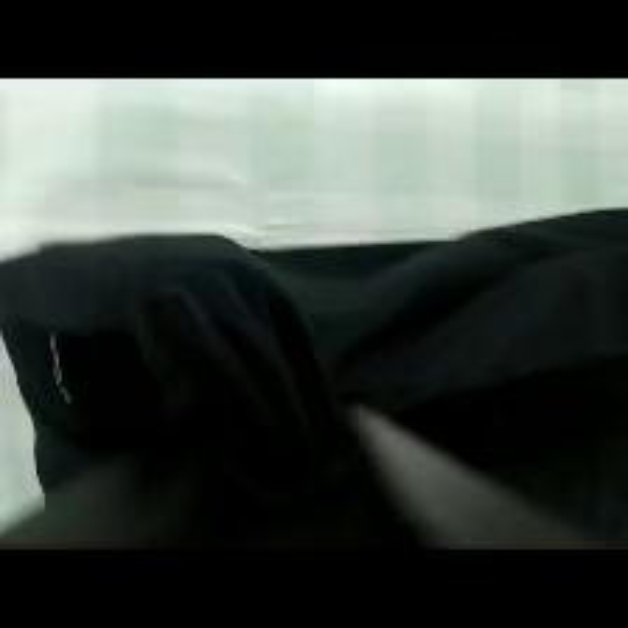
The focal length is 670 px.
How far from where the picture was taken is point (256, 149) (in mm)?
363

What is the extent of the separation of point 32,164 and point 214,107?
0.098m

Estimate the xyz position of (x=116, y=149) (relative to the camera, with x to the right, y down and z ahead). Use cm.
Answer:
(-8.6, -8.5, 32.7)

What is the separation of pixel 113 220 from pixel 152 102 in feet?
0.211

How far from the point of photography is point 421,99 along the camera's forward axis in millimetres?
417

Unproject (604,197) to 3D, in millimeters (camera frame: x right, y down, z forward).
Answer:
(226, -93, 490)

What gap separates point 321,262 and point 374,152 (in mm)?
79

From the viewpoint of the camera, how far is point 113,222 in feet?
1.066

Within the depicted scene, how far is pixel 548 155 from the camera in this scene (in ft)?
1.530

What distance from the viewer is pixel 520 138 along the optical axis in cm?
45.5

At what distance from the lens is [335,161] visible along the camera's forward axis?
1.266 ft

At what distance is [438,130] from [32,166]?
245 mm

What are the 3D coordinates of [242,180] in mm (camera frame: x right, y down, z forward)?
(-27, -77, 358)

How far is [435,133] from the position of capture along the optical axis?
421mm

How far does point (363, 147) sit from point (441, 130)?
62mm

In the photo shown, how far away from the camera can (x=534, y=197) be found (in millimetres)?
458

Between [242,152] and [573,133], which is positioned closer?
[242,152]

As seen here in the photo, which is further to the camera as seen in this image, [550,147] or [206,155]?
[550,147]

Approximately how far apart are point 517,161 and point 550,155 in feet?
0.107

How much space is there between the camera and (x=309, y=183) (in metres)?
0.377
